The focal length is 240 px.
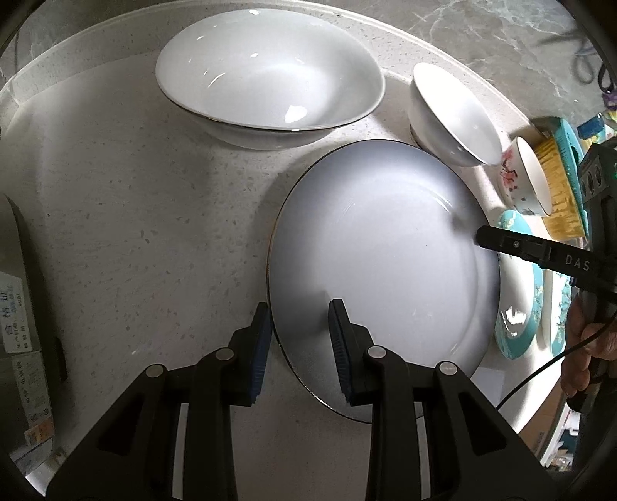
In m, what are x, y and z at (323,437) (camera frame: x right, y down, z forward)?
(0.017, 0.147, 0.142)

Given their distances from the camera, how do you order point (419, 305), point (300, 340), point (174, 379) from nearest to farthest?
point (174, 379), point (300, 340), point (419, 305)

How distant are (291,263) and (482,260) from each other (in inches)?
7.61

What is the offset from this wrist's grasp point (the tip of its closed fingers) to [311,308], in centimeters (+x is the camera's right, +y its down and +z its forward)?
(0.6, 0.0, 0.7)

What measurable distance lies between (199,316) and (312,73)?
0.724 feet

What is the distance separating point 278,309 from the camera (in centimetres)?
12.8

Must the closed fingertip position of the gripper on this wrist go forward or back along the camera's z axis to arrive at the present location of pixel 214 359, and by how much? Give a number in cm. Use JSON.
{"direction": "back", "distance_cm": 6.1}

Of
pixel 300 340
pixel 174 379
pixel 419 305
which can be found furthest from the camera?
pixel 419 305

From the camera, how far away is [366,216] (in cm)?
16.3

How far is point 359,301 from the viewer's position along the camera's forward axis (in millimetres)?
151

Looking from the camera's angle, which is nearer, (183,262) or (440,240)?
(183,262)

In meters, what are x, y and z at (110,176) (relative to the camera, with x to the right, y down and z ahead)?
(-0.157, -0.059, 0.141)

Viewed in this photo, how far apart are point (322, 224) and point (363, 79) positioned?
0.14 metres

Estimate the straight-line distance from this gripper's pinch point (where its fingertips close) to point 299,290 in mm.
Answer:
12

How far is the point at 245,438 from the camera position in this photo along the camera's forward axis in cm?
12.9

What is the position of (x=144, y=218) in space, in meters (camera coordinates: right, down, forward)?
(-0.114, -0.022, 0.144)

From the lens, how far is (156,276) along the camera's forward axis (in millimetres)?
139

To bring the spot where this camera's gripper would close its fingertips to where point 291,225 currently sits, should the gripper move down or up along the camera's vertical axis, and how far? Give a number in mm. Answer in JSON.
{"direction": "up", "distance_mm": 49}

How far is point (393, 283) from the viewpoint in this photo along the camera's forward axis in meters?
0.16

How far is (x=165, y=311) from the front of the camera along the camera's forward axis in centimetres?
13.7

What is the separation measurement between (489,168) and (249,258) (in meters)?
0.36

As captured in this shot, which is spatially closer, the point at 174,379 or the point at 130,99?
the point at 174,379

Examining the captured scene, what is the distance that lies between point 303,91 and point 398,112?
0.382 ft

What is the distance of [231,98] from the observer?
0.17 meters

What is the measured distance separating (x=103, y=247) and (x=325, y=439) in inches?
8.82

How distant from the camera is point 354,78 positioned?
16.8 centimetres

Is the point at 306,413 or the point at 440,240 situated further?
the point at 440,240
